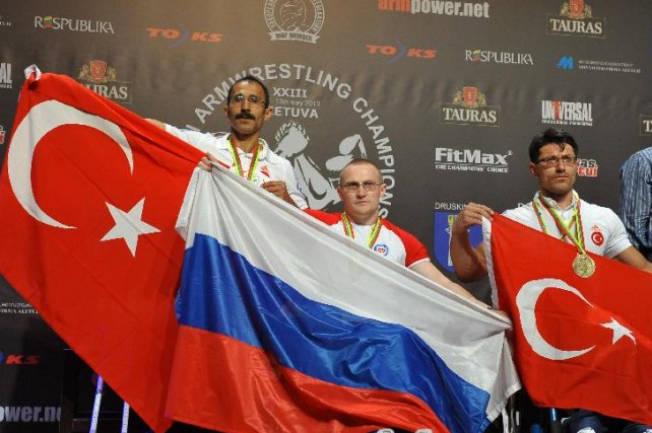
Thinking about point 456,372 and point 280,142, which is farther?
point 280,142

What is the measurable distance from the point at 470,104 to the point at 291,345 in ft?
7.30

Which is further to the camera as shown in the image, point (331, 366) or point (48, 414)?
point (48, 414)

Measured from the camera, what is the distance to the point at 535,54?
5.08m

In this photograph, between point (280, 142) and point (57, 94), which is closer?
point (57, 94)

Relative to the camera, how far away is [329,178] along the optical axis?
4818mm

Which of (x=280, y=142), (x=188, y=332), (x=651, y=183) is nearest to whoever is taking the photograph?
(x=188, y=332)

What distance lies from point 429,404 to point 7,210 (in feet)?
5.66

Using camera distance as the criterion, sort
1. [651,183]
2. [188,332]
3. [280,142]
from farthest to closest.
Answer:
[280,142], [651,183], [188,332]

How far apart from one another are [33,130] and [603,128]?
311 cm

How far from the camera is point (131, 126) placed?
359cm

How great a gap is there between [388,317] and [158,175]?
3.48 ft

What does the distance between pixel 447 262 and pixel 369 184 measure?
4.50 ft

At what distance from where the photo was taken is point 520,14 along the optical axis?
5.09 metres

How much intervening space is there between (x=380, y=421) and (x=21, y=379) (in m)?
2.30

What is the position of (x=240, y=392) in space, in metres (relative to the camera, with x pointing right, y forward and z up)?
(-0.30, 3.17, -0.62)

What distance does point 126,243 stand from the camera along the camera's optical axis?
3.50 metres

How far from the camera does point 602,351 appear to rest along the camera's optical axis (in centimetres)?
345

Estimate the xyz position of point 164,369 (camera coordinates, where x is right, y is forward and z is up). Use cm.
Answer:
(-60, 337, -57)

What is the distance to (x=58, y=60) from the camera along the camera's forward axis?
4.73 metres

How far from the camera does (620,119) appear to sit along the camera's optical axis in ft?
16.7

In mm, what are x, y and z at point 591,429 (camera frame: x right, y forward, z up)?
(1005, 3389, -807)

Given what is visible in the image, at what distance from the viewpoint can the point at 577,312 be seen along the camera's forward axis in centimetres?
350
